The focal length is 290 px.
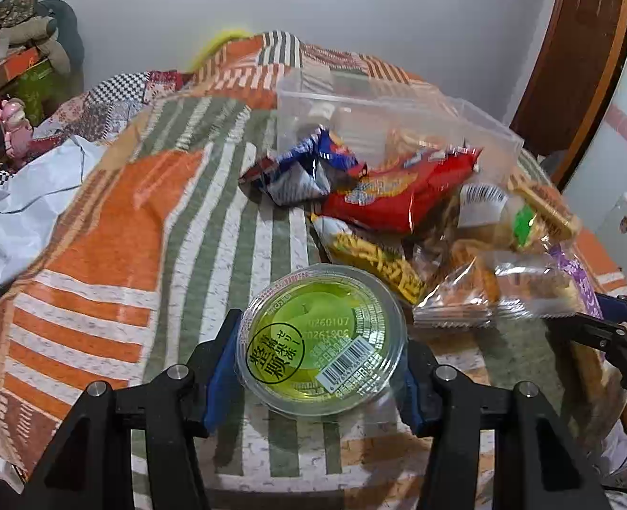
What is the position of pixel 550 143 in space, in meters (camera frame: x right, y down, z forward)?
(1.702, -0.773, 1.460)

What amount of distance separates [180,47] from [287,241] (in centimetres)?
155.2

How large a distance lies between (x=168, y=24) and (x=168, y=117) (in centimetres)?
130.7

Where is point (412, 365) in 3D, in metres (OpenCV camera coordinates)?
(0.030, 0.034, 0.082)

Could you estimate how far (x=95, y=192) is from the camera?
0.252 meters

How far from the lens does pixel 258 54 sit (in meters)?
0.555

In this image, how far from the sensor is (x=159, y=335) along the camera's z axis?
14.5 cm

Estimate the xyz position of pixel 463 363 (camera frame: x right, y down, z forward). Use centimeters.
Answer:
(8.0, 5.9, 13.4)

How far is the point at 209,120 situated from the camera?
299 millimetres

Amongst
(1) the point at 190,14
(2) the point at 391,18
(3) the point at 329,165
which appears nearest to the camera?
(3) the point at 329,165

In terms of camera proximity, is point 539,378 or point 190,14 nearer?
point 539,378

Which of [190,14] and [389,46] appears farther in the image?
[389,46]

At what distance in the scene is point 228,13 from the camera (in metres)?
1.037

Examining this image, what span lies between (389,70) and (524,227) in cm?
74.8

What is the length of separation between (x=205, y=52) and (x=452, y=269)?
161.6 cm

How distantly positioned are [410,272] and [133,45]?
5.579ft

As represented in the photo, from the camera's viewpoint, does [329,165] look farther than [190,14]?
No

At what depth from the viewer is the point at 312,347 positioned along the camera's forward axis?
0.290 feet

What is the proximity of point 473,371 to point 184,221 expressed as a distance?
20.8 centimetres

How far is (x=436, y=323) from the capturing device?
0.393 feet

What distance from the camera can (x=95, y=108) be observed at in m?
0.657

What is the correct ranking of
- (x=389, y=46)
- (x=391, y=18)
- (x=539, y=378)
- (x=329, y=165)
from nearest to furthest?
(x=539, y=378), (x=329, y=165), (x=391, y=18), (x=389, y=46)

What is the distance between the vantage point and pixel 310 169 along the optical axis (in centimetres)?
20.3
